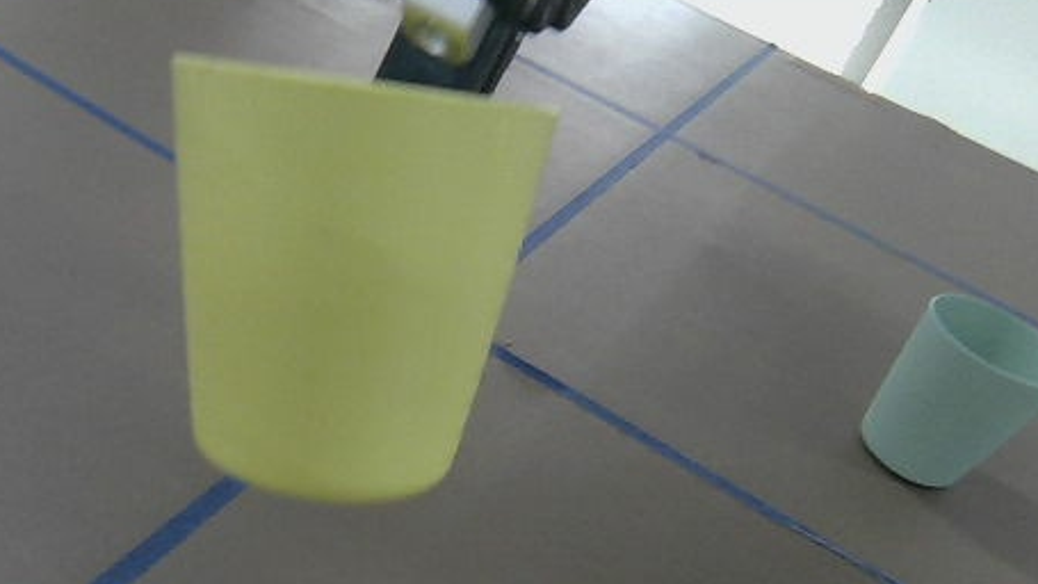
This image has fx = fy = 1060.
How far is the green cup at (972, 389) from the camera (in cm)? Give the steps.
Real size ≈ 10.1 cm
Opposite edges: (918, 481), (1016, 317)
Size in pixels = √((1016 - 918)² + (481 - 317)²) = 191 px
Distance from the camera = focal length × real size / size in pixels = 1060 × 10.1 / 191 = 56.1 cm
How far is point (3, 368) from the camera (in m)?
0.449
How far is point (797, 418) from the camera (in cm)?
60.8
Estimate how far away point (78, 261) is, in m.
0.522
